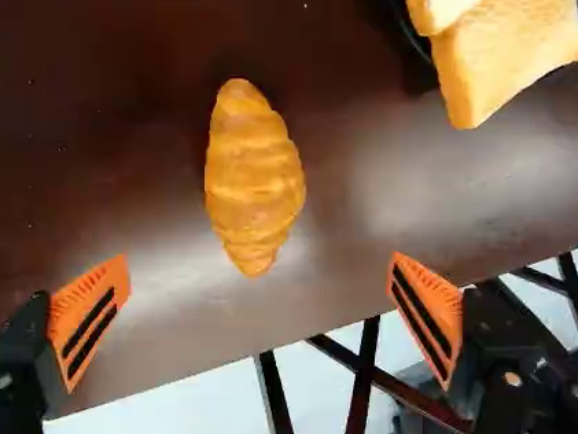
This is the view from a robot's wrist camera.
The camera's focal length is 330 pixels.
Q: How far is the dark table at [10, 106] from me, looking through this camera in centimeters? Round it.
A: around 16 centimetres
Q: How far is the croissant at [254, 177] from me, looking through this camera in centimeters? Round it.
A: around 19 centimetres
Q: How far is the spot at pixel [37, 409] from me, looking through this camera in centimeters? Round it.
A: around 10 centimetres
